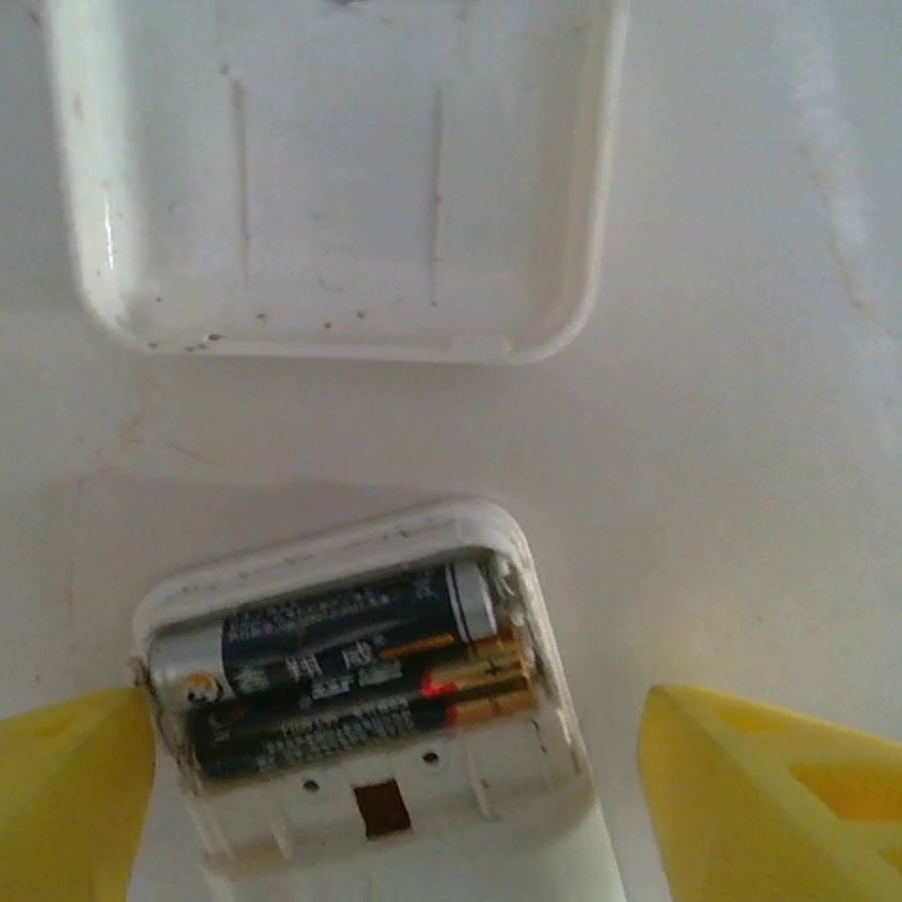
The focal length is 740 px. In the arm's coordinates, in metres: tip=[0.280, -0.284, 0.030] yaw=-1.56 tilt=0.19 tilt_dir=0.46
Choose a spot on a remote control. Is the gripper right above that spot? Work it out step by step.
Remote control: at (412, 820)
Going straight down, the gripper lands at: (396, 724)
Offset right in the image ≈ 0.002 m
Offset up in the image ≈ -0.009 m
Image right, in the arm's axes = (cos(yaw), sin(yaw)) = (cos(-1.56), sin(-1.56)) = (0.011, -1.000)
Image up, in the arm's axes = (-sin(yaw), cos(yaw)) = (1.000, 0.011)
Move = offset right * image right + offset up * image up = 0.002 * (0.011, -1.000) + (-0.009) * (1.000, 0.011) = (-0.009, -0.002) m
New position = tip + move = (0.280, -0.284) + (-0.009, -0.002) = (0.271, -0.286) m
Length of the move = sqrt((-0.009)^2 + (-0.002)^2) = 0.009 m
Lined up (within 0.02 m)? 0.009 < 0.02, so yes
